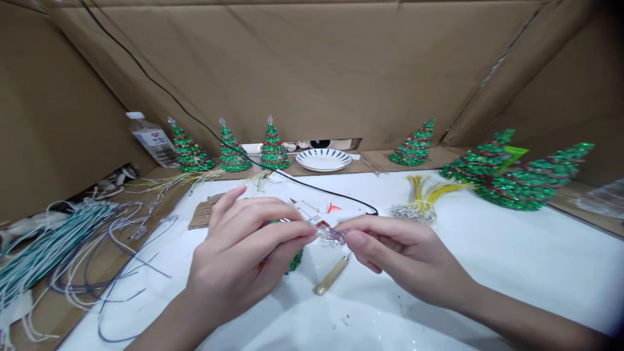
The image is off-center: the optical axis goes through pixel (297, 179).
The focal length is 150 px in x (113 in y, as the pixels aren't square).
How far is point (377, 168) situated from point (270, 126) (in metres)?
0.363

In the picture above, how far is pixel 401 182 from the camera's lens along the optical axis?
0.413 m

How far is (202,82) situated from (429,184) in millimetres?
668

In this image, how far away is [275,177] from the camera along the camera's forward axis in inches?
17.54

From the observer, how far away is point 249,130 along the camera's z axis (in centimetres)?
50.3

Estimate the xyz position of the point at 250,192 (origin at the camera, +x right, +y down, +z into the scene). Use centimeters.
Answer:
(-12.1, 4.5, 39.2)

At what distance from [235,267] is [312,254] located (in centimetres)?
20.2

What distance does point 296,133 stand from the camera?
1.781 feet

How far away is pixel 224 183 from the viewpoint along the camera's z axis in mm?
431

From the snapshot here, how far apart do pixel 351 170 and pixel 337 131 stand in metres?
0.196

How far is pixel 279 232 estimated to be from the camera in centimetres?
9.8

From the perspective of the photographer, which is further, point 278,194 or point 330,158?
point 330,158

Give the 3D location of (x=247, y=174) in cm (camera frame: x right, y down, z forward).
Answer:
(-15.7, -1.6, 47.4)

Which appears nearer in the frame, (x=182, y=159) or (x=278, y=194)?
(x=278, y=194)

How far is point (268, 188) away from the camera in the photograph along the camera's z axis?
15.96 inches

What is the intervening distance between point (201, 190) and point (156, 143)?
244 mm

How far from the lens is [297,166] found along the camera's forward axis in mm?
507

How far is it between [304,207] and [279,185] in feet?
0.428

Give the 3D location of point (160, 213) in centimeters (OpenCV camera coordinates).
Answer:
(-29.6, 10.0, 32.9)

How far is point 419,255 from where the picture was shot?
4.40 inches
